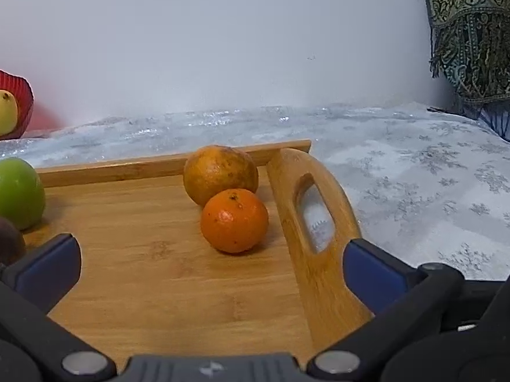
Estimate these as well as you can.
Question: Which of the green apple or the tray handle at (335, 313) could be slid right, as the camera sees it, without getting any closer to the other?
Answer: The tray handle.

Question: After a vertical flip of this frame, where would the tray handle appear: left or right?
Answer: Right.

Question: If the arm must approach the big orange at (235, 219) from the side without crossing over the green apple in the image, should it come from the right or left?
Answer: Right.

